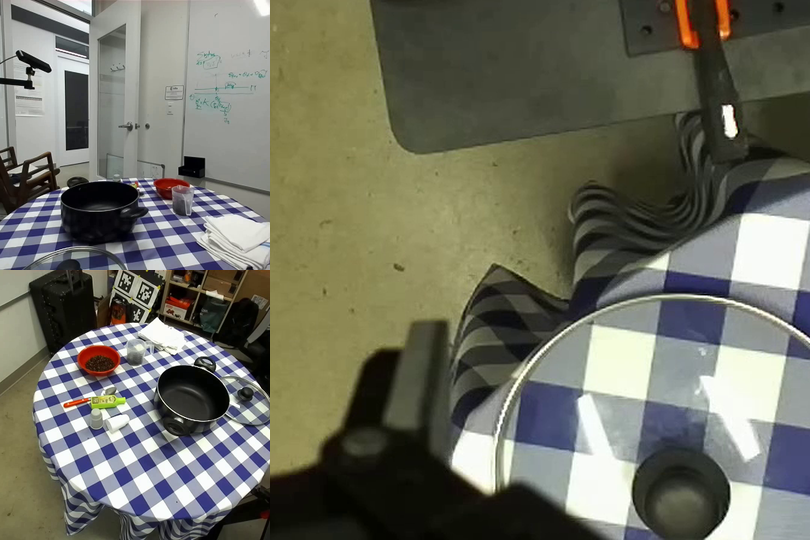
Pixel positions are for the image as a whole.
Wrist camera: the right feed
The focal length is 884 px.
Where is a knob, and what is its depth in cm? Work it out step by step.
Location: (681, 494)
Opposite edges: (646, 459), (715, 528)
Size in pixels = sqrt((715 - 646)^2 + (528 - 459)^2) = 98 px
Real size ≈ 6.2 cm
Depth = focal length * real size / size in pixels = 884 * 6.2 / 98 = 55.9 cm
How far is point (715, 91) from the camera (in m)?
0.54
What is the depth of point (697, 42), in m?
0.56
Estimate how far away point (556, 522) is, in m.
0.10
